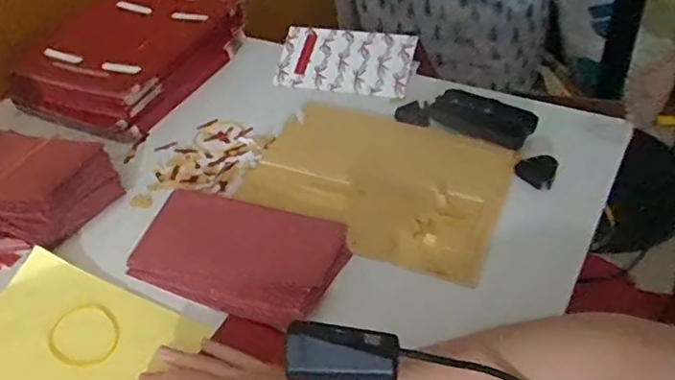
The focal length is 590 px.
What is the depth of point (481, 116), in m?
0.64
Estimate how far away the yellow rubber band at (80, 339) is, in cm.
49.3
